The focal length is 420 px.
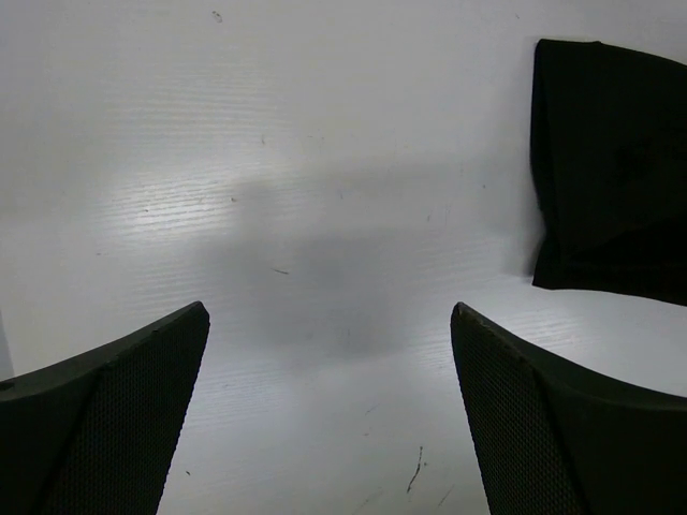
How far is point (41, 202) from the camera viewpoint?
25.7 centimetres

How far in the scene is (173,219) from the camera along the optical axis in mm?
275

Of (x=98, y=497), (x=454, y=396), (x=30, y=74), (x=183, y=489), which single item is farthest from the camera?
(x=454, y=396)

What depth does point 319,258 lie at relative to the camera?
0.298 m

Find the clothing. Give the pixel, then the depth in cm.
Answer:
[612, 171], 32.9 cm

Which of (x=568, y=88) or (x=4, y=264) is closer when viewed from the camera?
(x=4, y=264)

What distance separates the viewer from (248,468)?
1.002 feet

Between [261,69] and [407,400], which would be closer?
[261,69]

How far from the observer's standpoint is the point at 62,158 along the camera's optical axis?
25.7 cm

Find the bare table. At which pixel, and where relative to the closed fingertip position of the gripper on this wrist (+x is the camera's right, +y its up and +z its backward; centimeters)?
(322, 161), offset (-0.8, 8.6, -14.1)

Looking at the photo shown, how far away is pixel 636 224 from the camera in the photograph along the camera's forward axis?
1.110 feet

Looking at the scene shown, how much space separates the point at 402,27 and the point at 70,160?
0.770 ft

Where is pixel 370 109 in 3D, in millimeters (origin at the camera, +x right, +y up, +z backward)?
(19, 106, -293)

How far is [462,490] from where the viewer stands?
0.347 meters

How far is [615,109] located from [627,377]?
22.9 cm

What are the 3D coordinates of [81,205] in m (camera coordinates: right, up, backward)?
(-0.165, 0.035, -0.262)

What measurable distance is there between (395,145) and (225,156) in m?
0.117

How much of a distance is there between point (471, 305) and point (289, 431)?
0.550 ft

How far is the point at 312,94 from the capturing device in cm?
28.4
